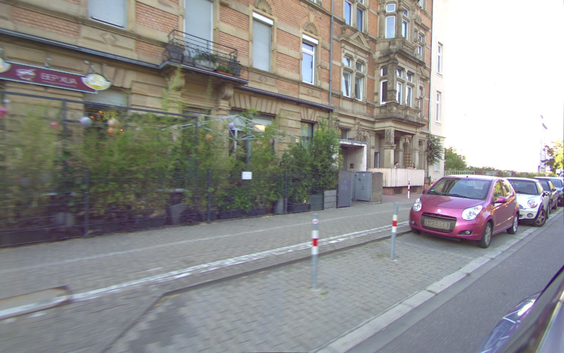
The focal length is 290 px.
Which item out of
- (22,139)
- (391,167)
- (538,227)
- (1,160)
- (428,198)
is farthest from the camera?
(391,167)

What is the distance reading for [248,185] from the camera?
8.03 metres

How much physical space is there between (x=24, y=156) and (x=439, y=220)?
8.21 metres

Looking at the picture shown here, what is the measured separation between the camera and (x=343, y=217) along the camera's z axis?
832cm

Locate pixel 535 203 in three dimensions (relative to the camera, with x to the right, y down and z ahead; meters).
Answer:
(7.75, 0.89, 8.79)

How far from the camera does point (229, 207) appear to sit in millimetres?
7612

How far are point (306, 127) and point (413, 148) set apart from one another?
8.66 meters

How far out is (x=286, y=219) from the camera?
7.88 metres

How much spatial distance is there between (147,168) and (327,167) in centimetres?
579

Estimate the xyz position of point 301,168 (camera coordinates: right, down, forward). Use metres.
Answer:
(0.76, -0.16, 9.45)

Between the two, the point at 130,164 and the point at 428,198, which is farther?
the point at 428,198

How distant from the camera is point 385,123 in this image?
55.1 feet

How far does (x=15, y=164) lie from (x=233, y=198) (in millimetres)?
4293

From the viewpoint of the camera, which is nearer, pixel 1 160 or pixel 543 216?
pixel 1 160

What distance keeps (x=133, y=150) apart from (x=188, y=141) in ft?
4.10

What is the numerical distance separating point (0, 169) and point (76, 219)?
1394 mm

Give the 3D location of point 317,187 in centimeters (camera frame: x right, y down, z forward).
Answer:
(132, 46, 994)

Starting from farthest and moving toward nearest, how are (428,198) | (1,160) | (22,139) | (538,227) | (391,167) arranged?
(391,167)
(538,227)
(428,198)
(22,139)
(1,160)

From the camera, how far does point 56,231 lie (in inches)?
207

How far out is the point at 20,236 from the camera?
16.1 feet

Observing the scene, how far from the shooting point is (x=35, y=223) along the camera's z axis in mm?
5065

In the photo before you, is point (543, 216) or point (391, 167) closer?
point (543, 216)

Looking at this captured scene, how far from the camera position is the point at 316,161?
9.50 meters
